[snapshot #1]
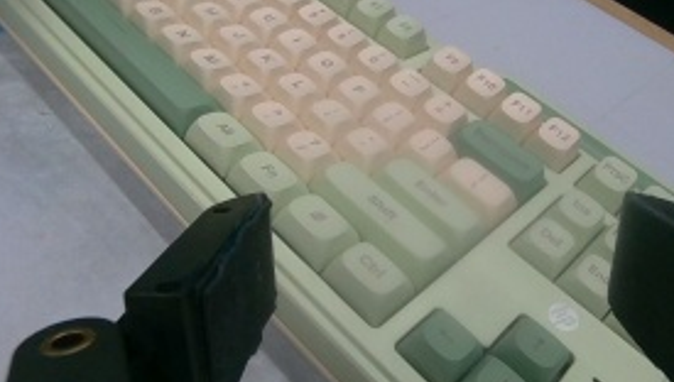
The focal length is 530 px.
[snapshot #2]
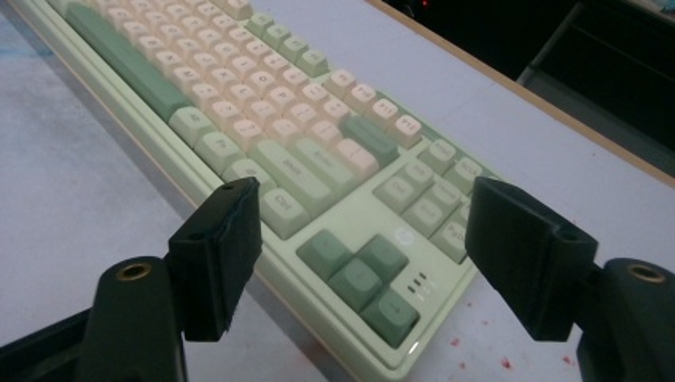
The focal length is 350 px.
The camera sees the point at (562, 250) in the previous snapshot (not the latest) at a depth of 17 cm.
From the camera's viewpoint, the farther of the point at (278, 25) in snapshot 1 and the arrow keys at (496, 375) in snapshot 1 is the point at (278, 25) in snapshot 1.
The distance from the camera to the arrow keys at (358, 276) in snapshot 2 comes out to 14 cm.
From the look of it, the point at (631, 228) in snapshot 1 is 9 cm from the camera.
